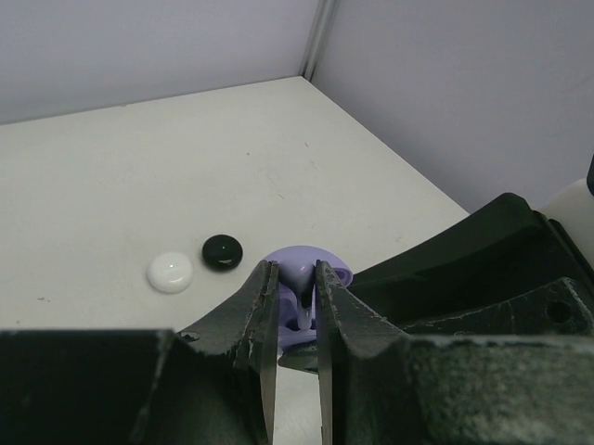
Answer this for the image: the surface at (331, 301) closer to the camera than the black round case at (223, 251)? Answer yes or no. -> yes
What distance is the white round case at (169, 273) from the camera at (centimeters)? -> 39.7
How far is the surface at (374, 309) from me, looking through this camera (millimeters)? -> 185
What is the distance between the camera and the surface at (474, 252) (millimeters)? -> 161
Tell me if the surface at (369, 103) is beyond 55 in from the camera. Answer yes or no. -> no
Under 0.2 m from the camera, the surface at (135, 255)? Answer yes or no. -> no
